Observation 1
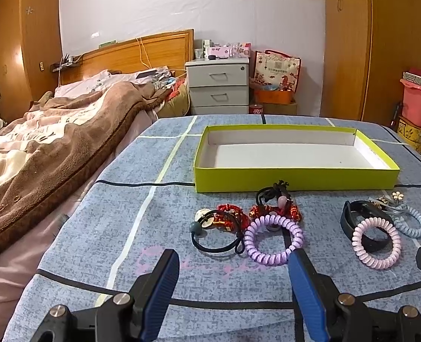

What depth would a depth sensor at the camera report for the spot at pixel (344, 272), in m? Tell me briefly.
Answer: I'd say 0.16 meters.
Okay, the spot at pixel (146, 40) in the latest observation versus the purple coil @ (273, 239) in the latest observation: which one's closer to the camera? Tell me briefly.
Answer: The purple coil @ (273, 239) in the latest observation, by the look of it.
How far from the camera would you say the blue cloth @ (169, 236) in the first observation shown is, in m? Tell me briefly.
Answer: Around 0.22 meters.
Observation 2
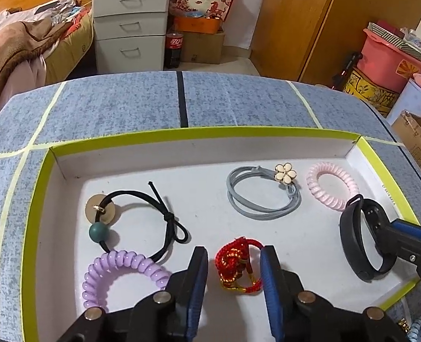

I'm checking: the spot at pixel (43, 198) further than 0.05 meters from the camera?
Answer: yes
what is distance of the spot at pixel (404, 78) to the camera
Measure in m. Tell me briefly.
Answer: 0.68 meters or so.
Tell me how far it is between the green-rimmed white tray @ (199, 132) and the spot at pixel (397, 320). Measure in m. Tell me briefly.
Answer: About 0.22 meters apart.
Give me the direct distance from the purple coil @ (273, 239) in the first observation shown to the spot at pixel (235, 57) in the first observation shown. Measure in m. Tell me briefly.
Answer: Best guess: 1.61 meters.
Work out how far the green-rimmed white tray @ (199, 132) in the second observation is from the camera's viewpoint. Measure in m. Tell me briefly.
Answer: The camera is 0.16 meters from the green-rimmed white tray @ (199, 132) in the second observation.
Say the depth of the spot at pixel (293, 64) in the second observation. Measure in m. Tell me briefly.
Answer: Looks like 0.98 meters.
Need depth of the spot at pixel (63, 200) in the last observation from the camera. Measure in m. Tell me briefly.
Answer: The camera is 0.14 meters from the spot at pixel (63, 200) in the last observation.
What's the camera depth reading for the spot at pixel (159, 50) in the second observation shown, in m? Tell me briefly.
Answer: It's about 1.11 meters away.
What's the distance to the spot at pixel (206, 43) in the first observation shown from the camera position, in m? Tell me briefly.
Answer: 1.66 meters or so.
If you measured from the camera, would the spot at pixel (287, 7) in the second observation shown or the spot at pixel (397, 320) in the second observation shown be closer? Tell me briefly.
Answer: Should be the spot at pixel (397, 320) in the second observation shown.
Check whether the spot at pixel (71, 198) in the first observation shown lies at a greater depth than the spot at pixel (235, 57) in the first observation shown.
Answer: no
